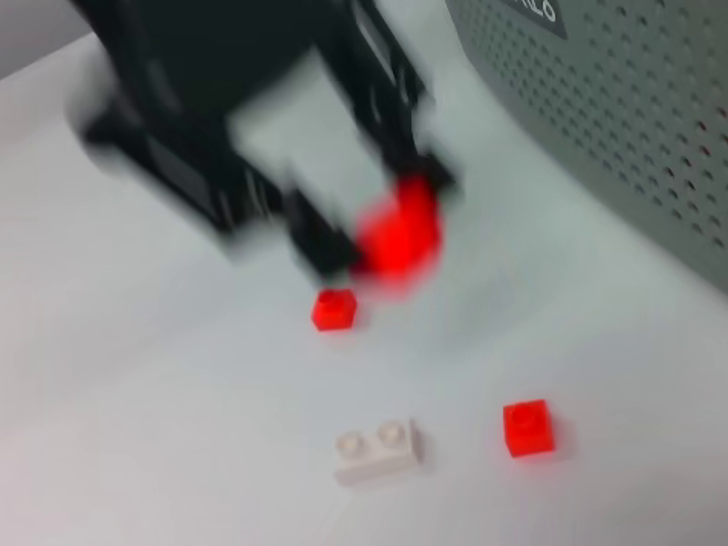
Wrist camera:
A person faces the camera. To push the white block near (366,458) toward the small red plastic block near (529,435), which way should they slide it, their left or right? Answer: Left.
If you edit the photo so the white block near (366,458) and the small red plastic block near (529,435) trade places, would the white block near (366,458) then be on the left or right of the small red plastic block near (529,435)? Answer: Right.
